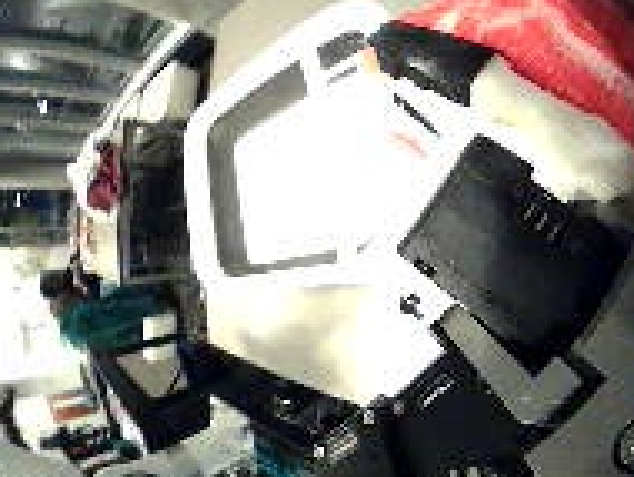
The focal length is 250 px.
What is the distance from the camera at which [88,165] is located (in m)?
1.084

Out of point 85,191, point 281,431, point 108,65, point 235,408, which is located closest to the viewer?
point 281,431

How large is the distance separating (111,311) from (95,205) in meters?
0.937

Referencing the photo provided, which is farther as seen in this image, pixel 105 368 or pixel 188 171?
pixel 105 368

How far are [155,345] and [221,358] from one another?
39.7cm

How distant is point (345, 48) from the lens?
291 mm

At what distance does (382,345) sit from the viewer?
0.348 metres

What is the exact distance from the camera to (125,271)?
1143 mm

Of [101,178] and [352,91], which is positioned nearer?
[352,91]

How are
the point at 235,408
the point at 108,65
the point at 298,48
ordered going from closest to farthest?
the point at 298,48 < the point at 235,408 < the point at 108,65

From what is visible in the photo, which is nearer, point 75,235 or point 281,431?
point 281,431

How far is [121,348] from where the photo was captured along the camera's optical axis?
3.316 ft

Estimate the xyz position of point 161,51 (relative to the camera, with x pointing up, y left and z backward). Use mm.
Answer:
(1747, 1374, -1719)

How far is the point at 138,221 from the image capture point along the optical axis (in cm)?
232.1

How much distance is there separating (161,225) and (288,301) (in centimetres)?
213.3

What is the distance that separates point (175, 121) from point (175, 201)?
0.651 m

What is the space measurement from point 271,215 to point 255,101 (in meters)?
0.195

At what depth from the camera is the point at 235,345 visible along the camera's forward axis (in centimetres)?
53.3

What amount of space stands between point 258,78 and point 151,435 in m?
0.870

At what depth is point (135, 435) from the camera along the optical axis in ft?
1.549

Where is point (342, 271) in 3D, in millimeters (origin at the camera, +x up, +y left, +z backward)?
(-33, -25, -246)

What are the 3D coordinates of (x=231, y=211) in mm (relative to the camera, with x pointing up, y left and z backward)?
(52, 160, -459)

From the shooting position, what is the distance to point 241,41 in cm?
51.9
